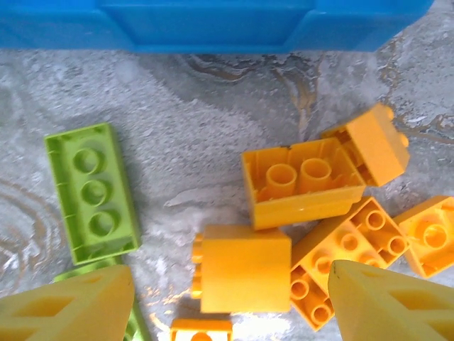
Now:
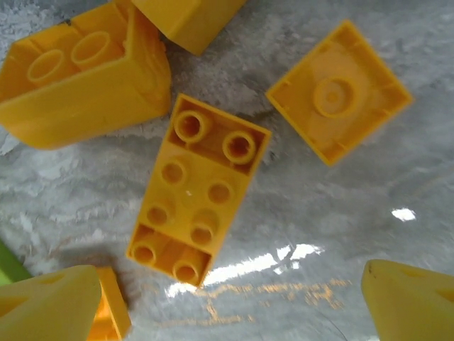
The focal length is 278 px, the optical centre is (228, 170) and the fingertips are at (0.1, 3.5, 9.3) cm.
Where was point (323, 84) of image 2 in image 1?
[430, 228]
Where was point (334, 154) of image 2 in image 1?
[430, 272]
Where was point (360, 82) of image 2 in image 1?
[449, 232]
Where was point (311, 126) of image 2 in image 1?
[418, 249]
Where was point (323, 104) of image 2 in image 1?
[427, 238]
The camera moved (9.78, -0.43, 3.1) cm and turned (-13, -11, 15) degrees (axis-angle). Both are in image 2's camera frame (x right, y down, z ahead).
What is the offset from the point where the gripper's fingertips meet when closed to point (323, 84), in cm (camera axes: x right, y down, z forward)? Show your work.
Match in image 1: (430, 228)
Lens distortion: small
Without the rotation = (430, 228) rotated by (13, 11, -15) degrees = (527, 97)
Shift in x = 527 − 323 = 204 px
Pixels from centre = 527 − 228 = 299 px
Depth = (focal length × move right − pixels from centre × move ahead) / shift = (278 × 9.78 − 299 × 3.1) / 204 = (2718.84 − 926.9) / 204 = 1791.94 / 204 = 8.8 cm
Right of the camera = (x − centre x) × depth / focal length = (323 − 228) × 8.8 / 278 = 3.0 cm
Down from the camera = (y − centre y) × depth / focal length = (84 − 170) × 8.8 / 278 = -2.7 cm
Offset = (right, down, depth) − fingertips = (3.0, -2.7, 8.8) − (0.1, 3.5, 9.3) = (2.9, -6.2, -0.5) cm
If I closed now, would that point be between the fingertips? no
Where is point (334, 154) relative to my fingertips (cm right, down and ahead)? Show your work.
Match in image 1: (430, 272)
Lens distortion: small
Without the rotation = (430, 272) rotated by (13, 11, -15) degrees = (530, 148)
Shift in x = 530 − 334 = 196 px
Pixels from centre = 530 − 228 = 302 px
Depth = (focal length × move right − pixels from centre × move ahead) / shift = (278 × 9.78 − 302 × 3.1) / 196 = (2718.84 − 936.2) / 196 = 1782.64 / 196 = 9.1 cm
Right of the camera = (x − centre x) × depth / focal length = (334 − 228) × 9.1 / 278 = 3.5 cm
Down from the camera = (y − centre y) × depth / focal length = (154 − 170) × 9.1 / 278 = -0.5 cm
Offset = (right, down, depth) − fingertips = (3.5, -0.5, 9.1) − (0.1, 3.5, 9.3) = (3.4, -4.0, -0.2) cm
If I closed now, would that point be between the fingertips? no
